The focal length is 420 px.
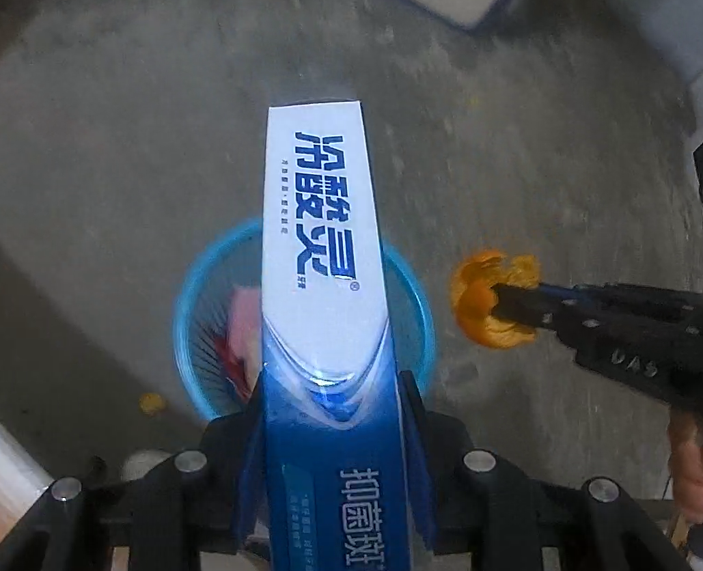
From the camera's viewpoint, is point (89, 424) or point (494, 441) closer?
point (89, 424)

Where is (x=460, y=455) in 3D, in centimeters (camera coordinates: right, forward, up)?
(2.4, 8.4, -3.7)

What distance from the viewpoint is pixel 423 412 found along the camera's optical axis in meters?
0.098

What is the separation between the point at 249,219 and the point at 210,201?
0.070 meters

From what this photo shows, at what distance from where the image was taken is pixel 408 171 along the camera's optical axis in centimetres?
74.5

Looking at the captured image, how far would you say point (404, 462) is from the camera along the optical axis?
0.314 ft

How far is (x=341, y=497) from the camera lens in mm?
91

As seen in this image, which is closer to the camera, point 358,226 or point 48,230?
point 358,226

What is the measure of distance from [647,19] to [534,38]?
1165mm

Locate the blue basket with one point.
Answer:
(199, 318)

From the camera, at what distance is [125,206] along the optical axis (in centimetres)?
59.3

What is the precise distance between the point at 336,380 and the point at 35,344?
609 millimetres

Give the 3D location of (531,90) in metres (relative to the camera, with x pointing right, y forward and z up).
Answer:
(0.477, 0.947, 0.508)

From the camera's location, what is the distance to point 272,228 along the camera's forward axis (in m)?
0.119

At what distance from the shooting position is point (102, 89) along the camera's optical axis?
25.55 inches

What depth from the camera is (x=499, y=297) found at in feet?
0.652

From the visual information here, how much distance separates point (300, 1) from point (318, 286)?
3.341 ft

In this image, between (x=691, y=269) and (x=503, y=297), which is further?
(x=691, y=269)
